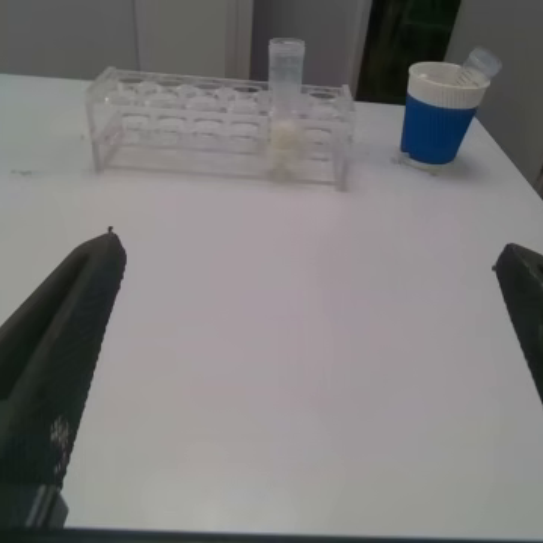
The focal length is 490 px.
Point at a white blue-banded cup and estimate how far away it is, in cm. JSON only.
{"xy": [442, 100], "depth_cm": 45.6}
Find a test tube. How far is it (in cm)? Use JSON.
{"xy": [481, 65], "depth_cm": 46.3}
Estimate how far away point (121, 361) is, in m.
0.286
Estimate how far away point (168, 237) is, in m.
0.385
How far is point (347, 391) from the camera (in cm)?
28.1
